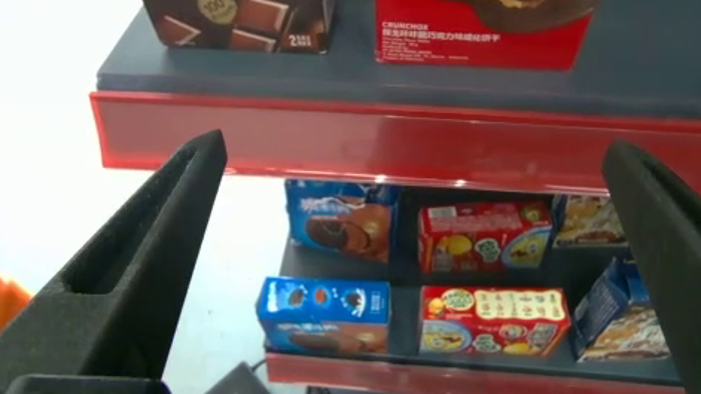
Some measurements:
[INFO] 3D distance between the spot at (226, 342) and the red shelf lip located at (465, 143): 105.7 cm.
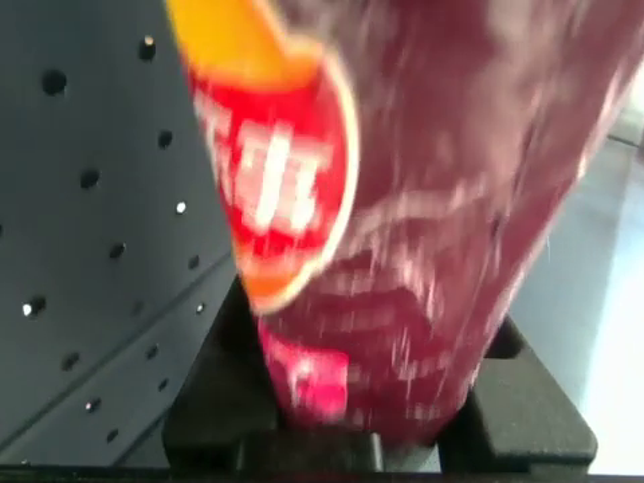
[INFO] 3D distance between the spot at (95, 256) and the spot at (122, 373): 4.9 cm.
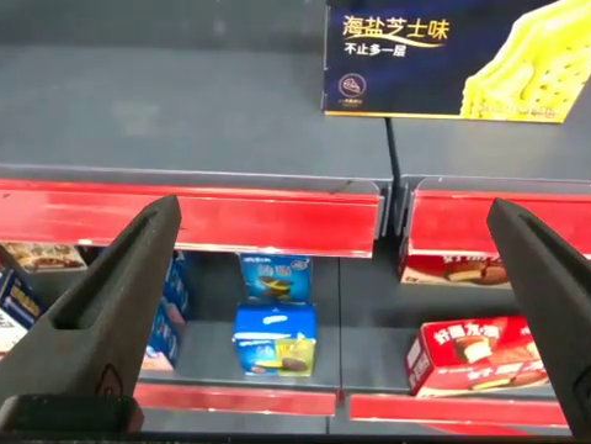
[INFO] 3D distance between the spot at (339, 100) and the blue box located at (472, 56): 8.4 cm.
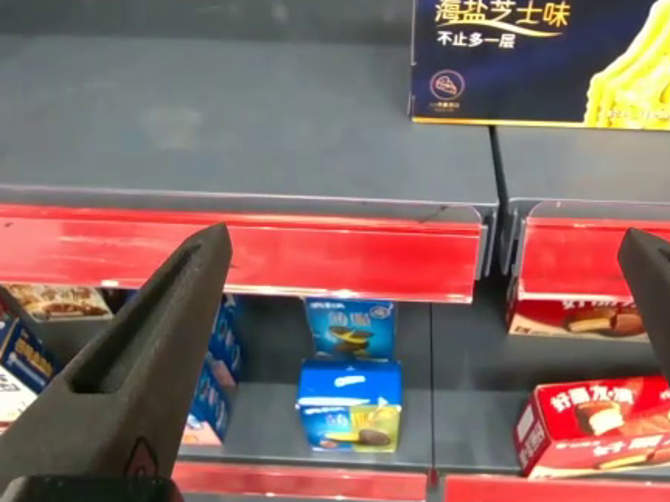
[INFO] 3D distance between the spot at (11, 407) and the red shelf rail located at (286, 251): 45.4 cm.
